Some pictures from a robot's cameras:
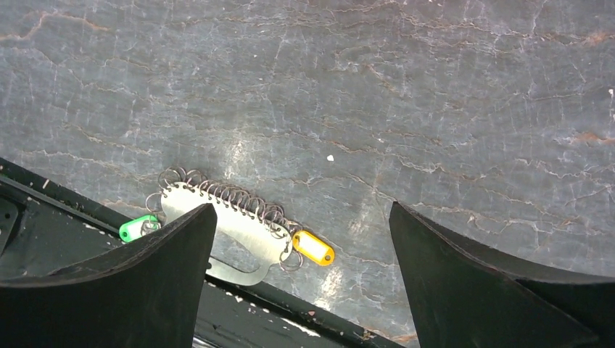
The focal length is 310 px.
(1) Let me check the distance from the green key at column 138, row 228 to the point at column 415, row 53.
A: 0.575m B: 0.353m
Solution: B
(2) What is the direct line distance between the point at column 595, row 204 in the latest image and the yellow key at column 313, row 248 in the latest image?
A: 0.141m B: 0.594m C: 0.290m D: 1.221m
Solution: C
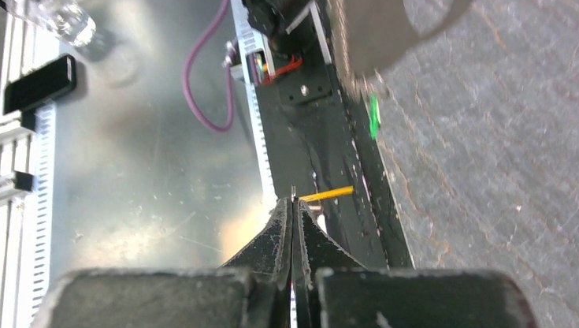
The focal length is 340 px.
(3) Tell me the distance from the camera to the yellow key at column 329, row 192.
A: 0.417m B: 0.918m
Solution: A
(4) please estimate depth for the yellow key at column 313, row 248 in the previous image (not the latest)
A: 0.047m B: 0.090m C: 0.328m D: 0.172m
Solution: C
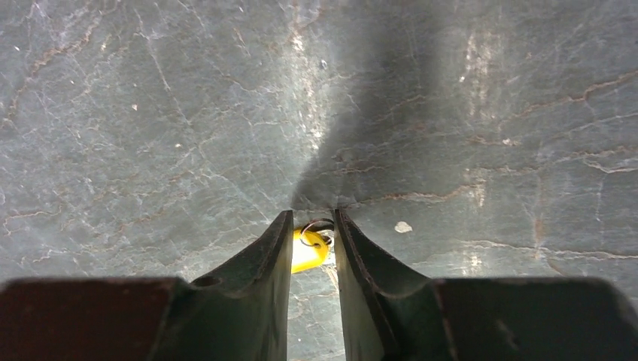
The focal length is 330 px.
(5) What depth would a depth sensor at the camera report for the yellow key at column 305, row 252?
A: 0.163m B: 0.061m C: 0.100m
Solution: A
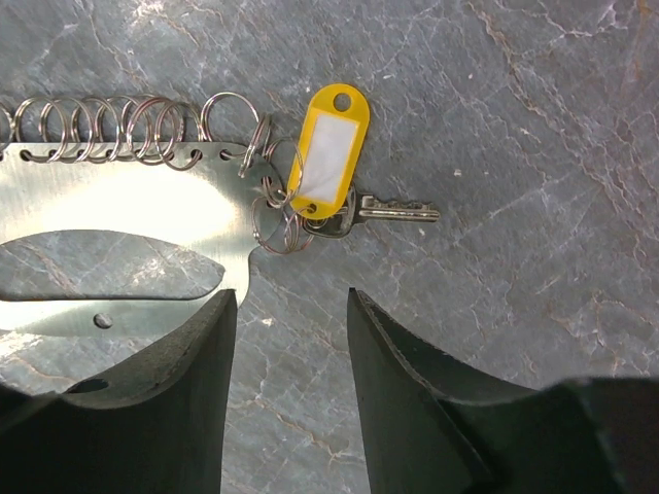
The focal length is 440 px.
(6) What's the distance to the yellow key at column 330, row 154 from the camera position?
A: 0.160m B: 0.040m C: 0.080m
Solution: A
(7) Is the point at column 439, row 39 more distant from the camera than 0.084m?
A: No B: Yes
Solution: B
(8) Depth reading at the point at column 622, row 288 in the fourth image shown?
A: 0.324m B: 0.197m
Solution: B
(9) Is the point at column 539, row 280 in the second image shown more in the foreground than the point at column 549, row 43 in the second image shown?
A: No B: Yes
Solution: B
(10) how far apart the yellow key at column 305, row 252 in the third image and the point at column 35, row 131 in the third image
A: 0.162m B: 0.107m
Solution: A
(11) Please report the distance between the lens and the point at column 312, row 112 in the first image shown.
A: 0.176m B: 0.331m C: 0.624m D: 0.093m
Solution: B
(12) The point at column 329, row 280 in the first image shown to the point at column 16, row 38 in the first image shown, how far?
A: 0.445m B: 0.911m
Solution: A
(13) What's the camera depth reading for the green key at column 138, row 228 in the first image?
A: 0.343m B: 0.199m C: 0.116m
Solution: A
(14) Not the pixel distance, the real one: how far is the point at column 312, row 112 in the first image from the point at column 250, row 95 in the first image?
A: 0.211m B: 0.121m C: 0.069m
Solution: C
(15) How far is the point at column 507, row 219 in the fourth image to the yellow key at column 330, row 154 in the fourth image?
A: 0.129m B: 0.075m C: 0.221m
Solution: B
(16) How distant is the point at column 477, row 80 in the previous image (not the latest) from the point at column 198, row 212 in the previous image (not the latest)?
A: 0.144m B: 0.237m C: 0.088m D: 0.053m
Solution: A
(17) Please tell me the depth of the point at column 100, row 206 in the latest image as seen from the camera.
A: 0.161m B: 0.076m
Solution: A
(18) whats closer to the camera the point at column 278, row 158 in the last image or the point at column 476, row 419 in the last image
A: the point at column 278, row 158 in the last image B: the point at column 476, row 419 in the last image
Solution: B
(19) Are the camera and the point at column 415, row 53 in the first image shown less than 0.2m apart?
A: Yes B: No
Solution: B
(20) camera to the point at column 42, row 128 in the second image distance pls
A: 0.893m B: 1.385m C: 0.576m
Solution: C
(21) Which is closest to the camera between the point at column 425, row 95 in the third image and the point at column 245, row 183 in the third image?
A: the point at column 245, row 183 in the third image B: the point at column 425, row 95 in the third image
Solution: B
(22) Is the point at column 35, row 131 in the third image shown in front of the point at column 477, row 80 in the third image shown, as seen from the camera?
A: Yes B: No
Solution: B
